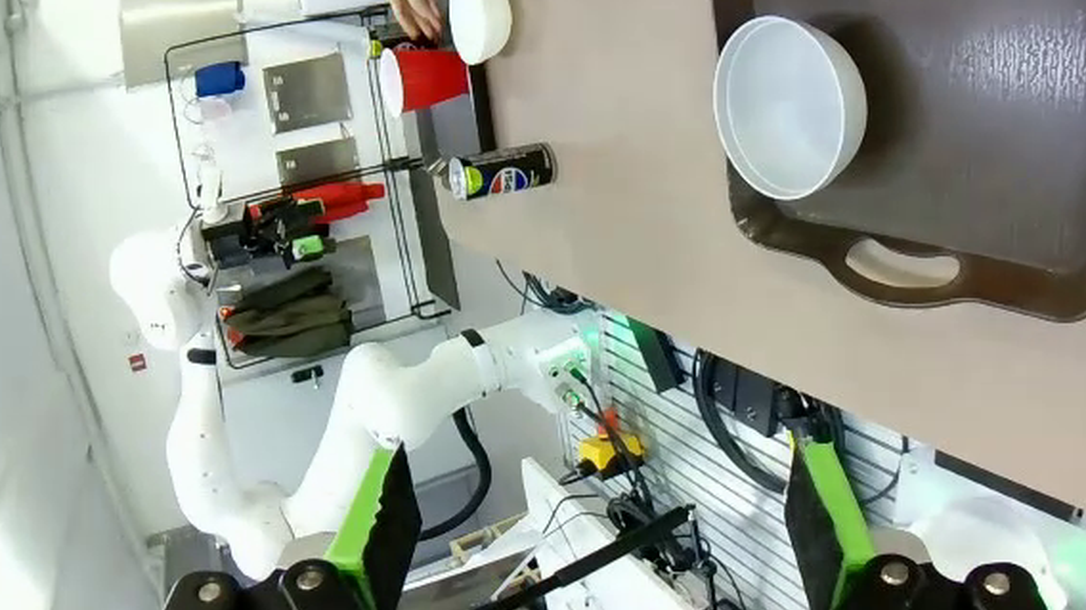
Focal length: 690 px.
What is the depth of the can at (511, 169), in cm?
81.4
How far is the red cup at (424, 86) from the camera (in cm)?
95.2
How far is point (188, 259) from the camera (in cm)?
84.8
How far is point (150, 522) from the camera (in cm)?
407.0
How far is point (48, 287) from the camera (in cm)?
332.7
